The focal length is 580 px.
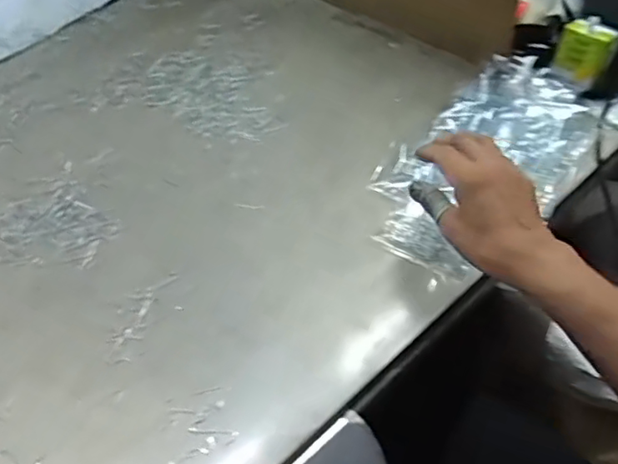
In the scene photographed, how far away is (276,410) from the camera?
447 mm

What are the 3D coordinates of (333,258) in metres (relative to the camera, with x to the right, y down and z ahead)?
(0.023, 0.025, 0.543)

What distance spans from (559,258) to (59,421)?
0.391 m

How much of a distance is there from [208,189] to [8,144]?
0.253 metres

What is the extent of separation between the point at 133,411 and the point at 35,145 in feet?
1.211

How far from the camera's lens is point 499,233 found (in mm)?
419

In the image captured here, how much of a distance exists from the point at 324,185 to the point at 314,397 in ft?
0.759

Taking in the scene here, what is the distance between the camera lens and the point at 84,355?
0.475m

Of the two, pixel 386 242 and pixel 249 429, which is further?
pixel 386 242

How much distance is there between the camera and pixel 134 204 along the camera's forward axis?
1.929ft

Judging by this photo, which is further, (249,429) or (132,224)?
(132,224)

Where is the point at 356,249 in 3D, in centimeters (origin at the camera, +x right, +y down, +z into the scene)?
(4.5, 1.7, 54.9)

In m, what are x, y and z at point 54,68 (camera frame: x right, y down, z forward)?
(-0.335, -0.216, 0.764)

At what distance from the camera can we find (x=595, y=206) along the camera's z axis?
76.1cm

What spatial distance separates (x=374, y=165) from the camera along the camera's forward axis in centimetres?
62.2

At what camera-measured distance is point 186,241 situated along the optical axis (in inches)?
21.78

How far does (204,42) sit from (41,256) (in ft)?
1.314

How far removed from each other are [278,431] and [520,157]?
365 mm

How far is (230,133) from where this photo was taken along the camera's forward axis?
2.192 ft

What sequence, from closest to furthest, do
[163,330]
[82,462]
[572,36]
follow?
[82,462], [163,330], [572,36]

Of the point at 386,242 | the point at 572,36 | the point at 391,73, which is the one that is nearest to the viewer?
the point at 386,242

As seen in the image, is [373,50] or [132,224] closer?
[132,224]

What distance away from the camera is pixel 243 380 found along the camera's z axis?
0.457 meters
